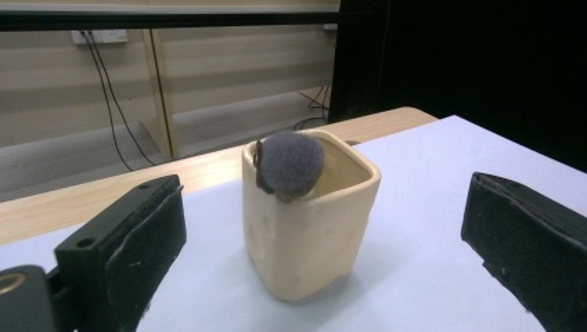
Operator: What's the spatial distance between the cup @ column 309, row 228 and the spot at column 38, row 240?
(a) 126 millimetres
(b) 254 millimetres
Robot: b
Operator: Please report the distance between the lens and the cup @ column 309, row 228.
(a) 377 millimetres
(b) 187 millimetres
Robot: b
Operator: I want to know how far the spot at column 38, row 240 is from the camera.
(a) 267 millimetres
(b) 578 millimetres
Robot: a
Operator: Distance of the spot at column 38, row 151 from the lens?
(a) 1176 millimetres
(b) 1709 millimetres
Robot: a
